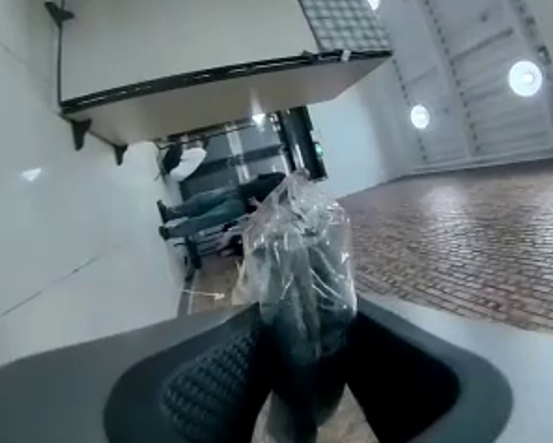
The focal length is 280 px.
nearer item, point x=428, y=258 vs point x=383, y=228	point x=428, y=258
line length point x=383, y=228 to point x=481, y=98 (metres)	3.86
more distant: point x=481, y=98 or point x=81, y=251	point x=481, y=98
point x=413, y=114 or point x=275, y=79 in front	point x=275, y=79
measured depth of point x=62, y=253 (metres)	0.92
